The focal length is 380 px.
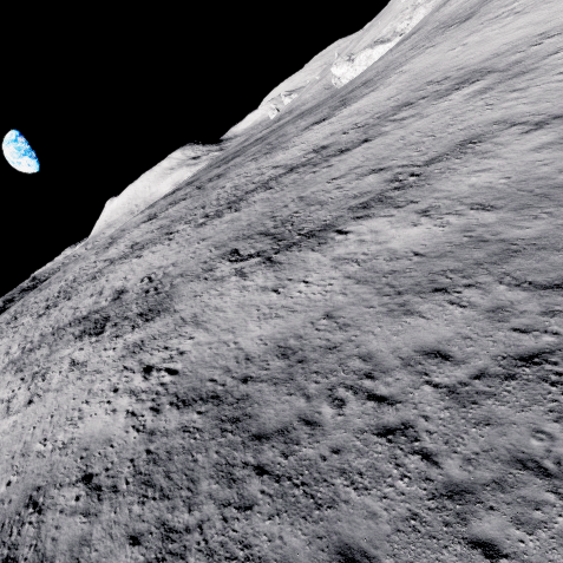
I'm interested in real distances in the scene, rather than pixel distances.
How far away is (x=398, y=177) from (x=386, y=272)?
31.8ft

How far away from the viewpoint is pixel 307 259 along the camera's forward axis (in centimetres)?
1995

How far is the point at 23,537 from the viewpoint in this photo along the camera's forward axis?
43.2 ft

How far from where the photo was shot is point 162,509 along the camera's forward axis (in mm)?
10905

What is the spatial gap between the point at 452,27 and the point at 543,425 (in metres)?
52.5

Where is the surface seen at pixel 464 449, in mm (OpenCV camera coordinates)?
(4151, 3801, 8087)

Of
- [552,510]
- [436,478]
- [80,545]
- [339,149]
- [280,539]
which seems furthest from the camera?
[339,149]

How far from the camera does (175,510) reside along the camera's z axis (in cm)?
1062

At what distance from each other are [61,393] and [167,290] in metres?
9.01

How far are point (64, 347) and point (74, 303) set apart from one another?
530 inches

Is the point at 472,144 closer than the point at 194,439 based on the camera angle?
No

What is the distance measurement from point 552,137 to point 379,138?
47.6 feet

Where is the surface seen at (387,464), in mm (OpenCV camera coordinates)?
(2559, 4401, 8652)

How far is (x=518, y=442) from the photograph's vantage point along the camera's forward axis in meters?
7.66

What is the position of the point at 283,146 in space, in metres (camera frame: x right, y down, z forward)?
(0.45, -17.63, 51.40)

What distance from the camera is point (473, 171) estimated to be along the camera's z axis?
1873 centimetres

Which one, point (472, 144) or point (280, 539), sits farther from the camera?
point (472, 144)

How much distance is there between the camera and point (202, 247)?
31.9 metres

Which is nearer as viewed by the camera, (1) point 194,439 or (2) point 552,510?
(2) point 552,510

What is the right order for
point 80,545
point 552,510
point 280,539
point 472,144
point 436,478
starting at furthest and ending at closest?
point 472,144 > point 80,545 > point 280,539 > point 436,478 > point 552,510

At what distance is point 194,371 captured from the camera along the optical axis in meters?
16.4

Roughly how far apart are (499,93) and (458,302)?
20.2m

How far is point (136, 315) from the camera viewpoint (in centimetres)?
2645
